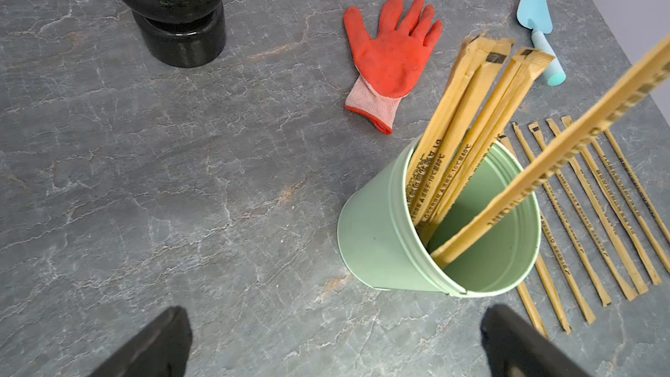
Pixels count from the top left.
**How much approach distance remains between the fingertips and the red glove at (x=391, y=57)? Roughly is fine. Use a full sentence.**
The forward offset of the red glove at (x=391, y=57) from the gripper's fingertips along the tool axis is 37 cm.

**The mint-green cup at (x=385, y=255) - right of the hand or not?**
Yes.

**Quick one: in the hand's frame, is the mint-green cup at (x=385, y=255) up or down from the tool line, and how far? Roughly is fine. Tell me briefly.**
You'd move 7 cm down.

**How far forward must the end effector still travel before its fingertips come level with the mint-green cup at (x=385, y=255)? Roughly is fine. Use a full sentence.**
The axial distance from the jaws to the mint-green cup at (x=385, y=255) is 10 cm.

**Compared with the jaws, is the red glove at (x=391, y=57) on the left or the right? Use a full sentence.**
The red glove at (x=391, y=57) is positioned to the gripper's right.

